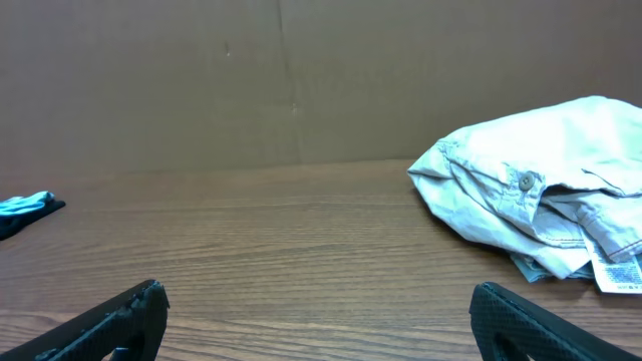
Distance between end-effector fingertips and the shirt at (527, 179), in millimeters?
291 mm
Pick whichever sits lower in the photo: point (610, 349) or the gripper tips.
point (610, 349)
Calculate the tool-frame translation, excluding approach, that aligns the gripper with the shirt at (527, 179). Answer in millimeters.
right: 196 mm / down: 56 mm
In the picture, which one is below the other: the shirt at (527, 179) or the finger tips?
the finger tips
